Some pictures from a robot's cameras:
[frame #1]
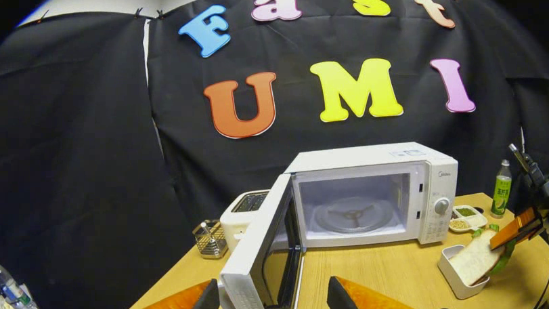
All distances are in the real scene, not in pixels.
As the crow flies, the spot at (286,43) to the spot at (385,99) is 18.7 inches.
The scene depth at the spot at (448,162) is 13.6 inches.
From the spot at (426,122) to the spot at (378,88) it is 9.8 inches.
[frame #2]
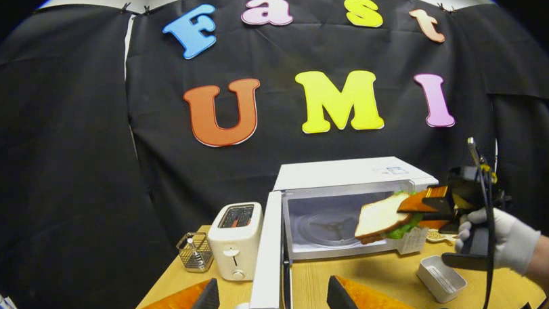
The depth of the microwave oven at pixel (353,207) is 24.7 inches.
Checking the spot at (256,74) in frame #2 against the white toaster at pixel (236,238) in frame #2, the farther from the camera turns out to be the spot at (256,74) in frame #2.
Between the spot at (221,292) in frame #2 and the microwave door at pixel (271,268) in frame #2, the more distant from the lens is the spot at (221,292) in frame #2.
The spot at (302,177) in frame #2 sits 21.3 inches from the camera.
